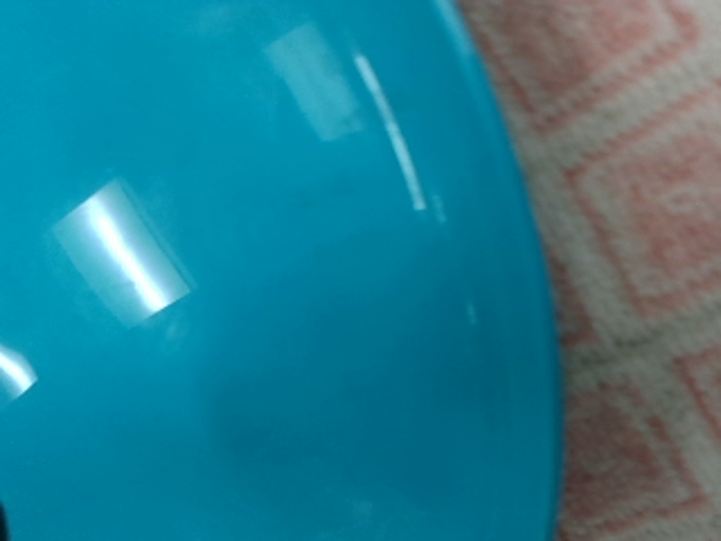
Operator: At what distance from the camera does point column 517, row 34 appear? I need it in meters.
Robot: It's about 0.071 meters away.
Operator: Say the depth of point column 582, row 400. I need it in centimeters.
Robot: That's 7.6 centimeters.
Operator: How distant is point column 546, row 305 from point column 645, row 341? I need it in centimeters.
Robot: Just about 1.3 centimeters.
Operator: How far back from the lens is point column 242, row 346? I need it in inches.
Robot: Around 3.4 inches.
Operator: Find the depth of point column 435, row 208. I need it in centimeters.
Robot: Estimated at 7.1 centimeters.
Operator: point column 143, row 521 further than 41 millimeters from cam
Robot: yes
